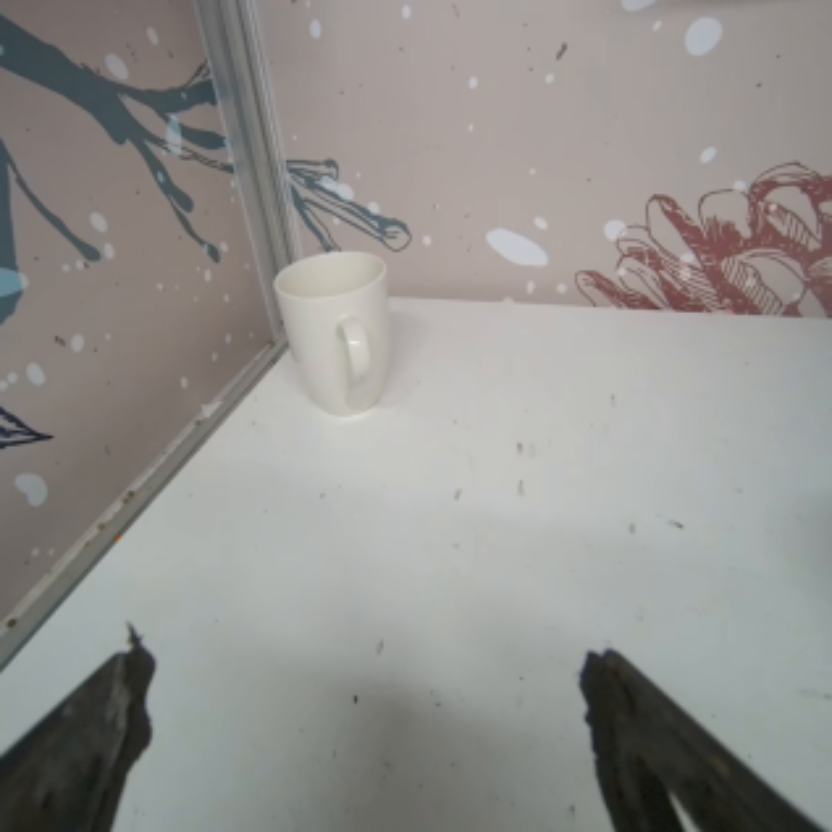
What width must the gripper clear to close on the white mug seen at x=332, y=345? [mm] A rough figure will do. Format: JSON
{"value_mm": 74}
